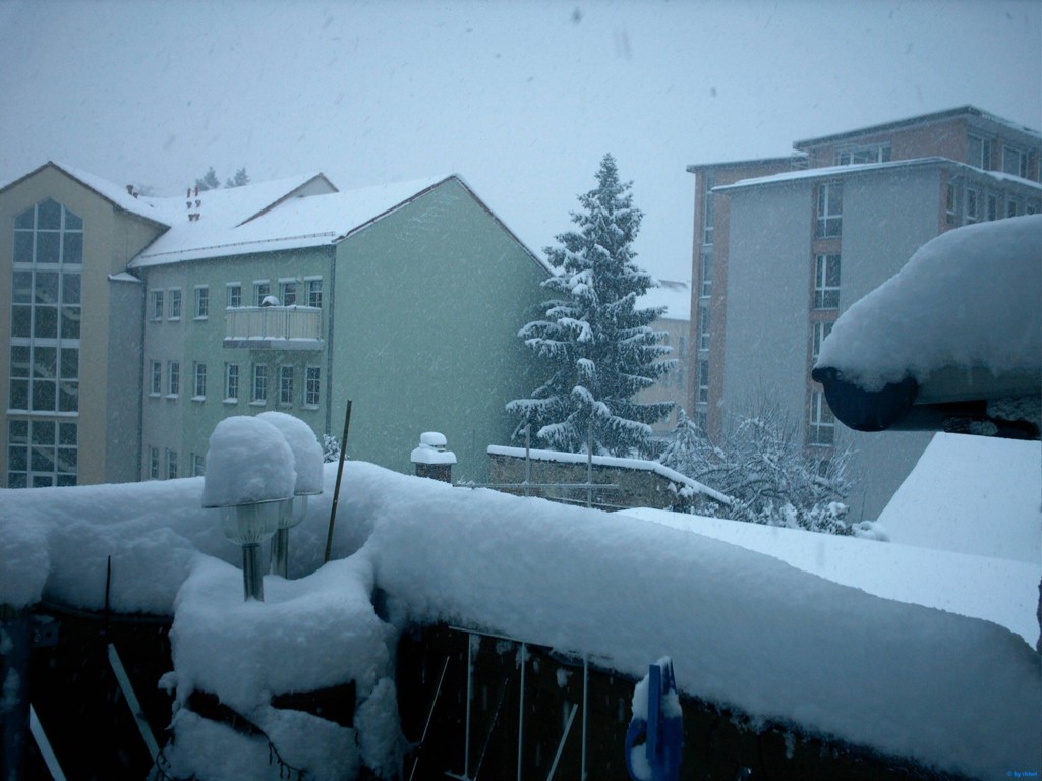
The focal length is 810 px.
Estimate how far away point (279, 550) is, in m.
2.680
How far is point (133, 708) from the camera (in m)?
2.443
